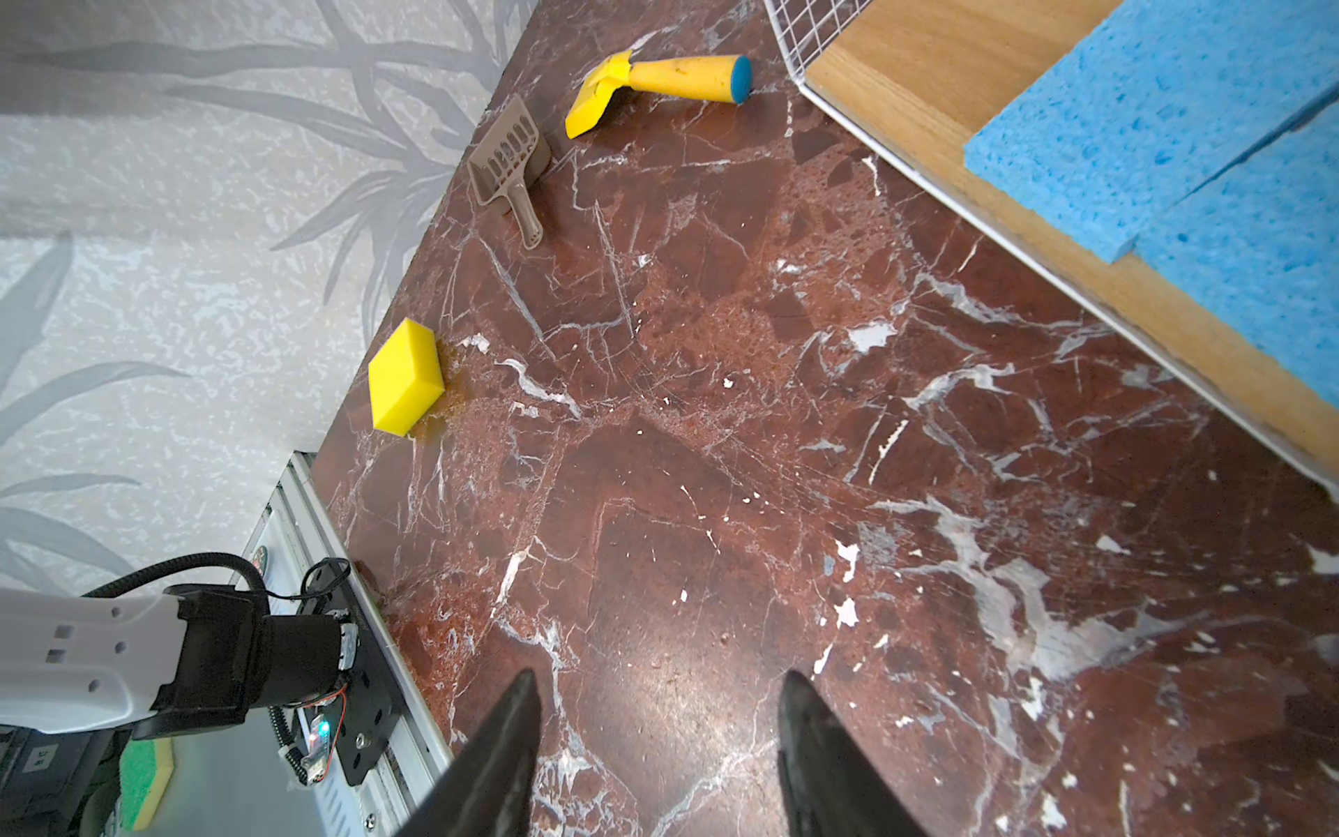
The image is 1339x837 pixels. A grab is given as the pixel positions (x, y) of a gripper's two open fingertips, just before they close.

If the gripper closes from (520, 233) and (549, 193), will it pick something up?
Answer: Yes

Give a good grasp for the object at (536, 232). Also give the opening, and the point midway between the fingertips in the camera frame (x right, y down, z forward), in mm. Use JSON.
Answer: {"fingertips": [[512, 238], [553, 181]], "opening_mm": 62, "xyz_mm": [-111, -185, 442]}

